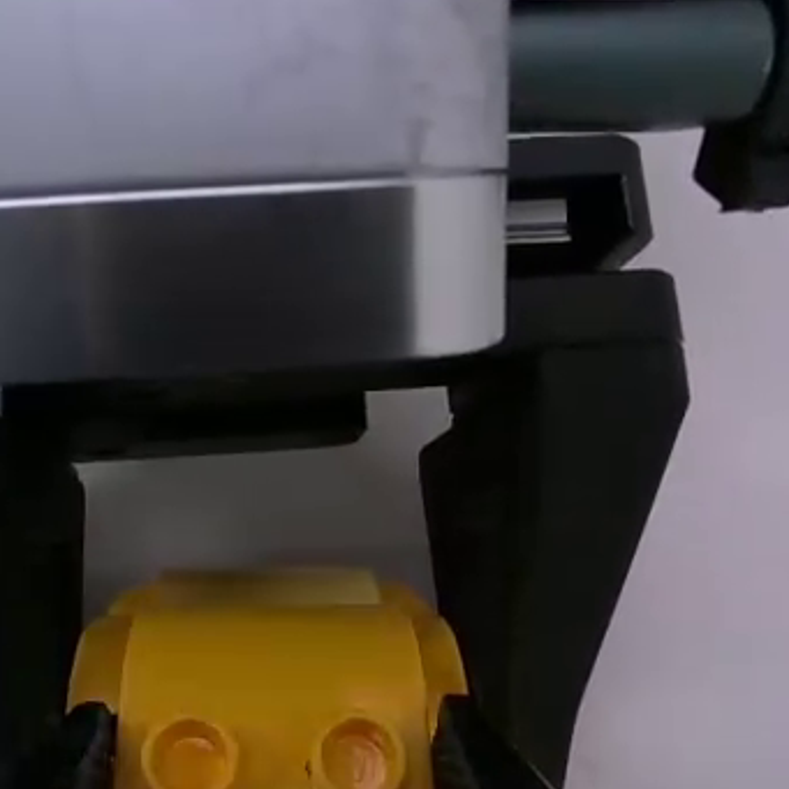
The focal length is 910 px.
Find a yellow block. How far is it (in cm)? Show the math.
Location: (274, 697)
Edge pixels: (116, 768), (429, 768)
Size in the image = 429 − 116 = 313 px
Actual size ≈ 3.0 cm
Depth = focal length × actual size / size in the image = 910 × 3.0 / 313 = 8.7 cm
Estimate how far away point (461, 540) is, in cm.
12.5
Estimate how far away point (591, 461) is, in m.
0.108
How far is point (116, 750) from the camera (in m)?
0.088
